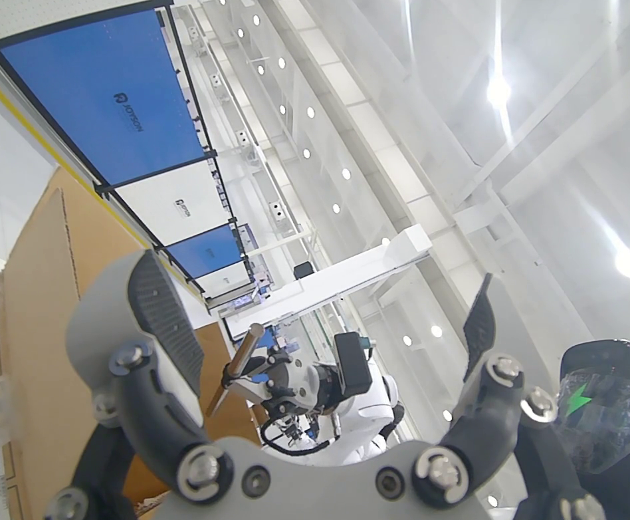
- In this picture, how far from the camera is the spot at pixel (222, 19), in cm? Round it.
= 878
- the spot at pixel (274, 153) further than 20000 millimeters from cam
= Nope
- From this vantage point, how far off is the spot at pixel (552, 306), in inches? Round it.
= 186
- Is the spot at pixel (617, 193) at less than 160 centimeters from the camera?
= Nope
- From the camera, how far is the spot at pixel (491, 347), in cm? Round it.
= 9
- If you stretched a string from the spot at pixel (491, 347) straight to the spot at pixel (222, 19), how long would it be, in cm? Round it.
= 1139
